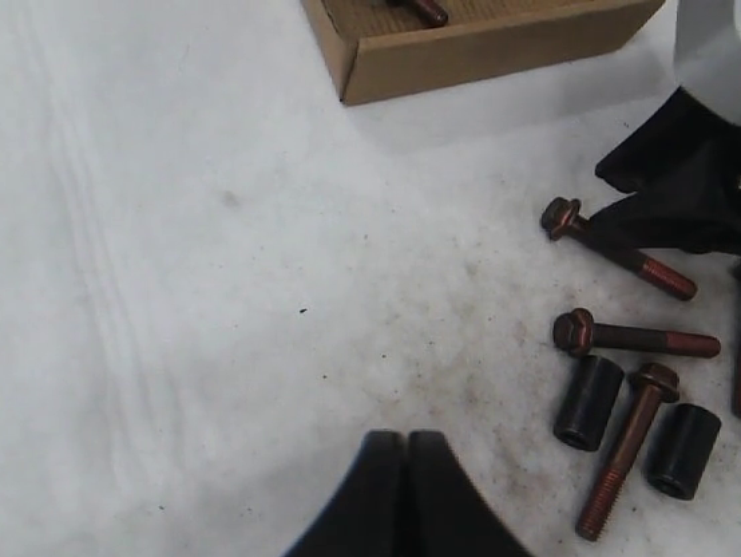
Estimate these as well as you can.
Question: What is the real-world size of the sleeve at its longest?
Answer: 0.036 m.

